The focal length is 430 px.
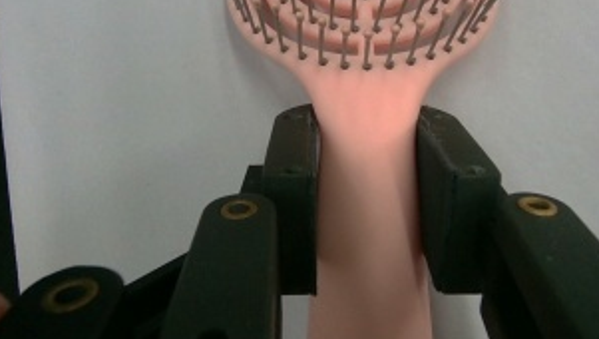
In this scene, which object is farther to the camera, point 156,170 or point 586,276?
point 156,170

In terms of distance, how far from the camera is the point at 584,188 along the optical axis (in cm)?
10.7

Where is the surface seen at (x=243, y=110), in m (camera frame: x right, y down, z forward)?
(-0.015, -0.016, 0.121)

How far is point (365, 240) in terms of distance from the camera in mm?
91

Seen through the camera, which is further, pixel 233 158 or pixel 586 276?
pixel 233 158

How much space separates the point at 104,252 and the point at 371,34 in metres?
0.088

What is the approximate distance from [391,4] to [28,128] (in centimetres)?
10.4

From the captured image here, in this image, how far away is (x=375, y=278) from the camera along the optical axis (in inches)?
3.53

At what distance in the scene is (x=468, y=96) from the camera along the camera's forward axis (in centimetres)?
11.3

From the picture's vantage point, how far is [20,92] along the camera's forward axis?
0.418 feet

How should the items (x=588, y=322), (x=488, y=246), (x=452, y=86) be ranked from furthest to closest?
(x=452, y=86), (x=488, y=246), (x=588, y=322)

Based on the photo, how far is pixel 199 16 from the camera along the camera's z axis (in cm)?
12.5

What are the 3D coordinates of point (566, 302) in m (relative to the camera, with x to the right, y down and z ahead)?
(0.033, 0.016, 0.051)

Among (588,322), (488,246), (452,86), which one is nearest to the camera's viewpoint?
(588,322)

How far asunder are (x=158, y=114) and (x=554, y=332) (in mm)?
104

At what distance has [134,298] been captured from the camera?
6.7cm

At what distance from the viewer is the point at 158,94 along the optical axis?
0.400ft

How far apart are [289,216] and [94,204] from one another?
6.8 cm

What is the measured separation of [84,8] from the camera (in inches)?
5.04

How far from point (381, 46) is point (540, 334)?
6.2 centimetres

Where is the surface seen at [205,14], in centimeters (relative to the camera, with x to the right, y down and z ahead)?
(-2.7, -4.5, 12.5)

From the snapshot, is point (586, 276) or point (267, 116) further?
point (267, 116)
